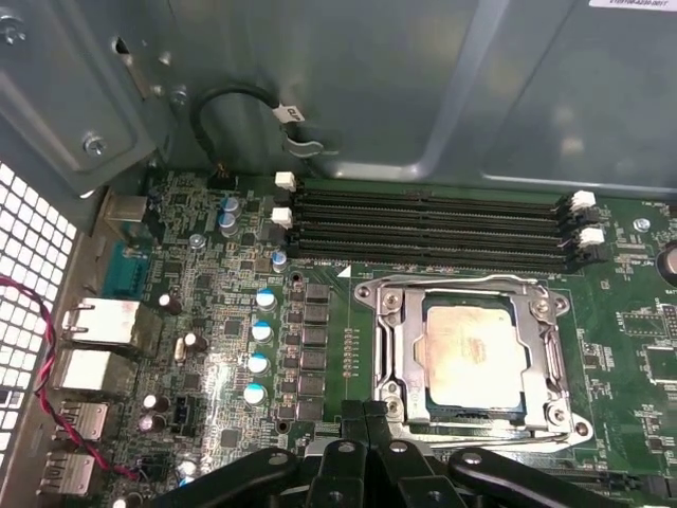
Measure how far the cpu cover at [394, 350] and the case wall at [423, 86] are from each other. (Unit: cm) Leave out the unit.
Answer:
11.1
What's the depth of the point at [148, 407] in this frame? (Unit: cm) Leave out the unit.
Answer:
16.3
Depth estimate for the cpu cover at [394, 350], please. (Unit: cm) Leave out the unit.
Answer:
18.2
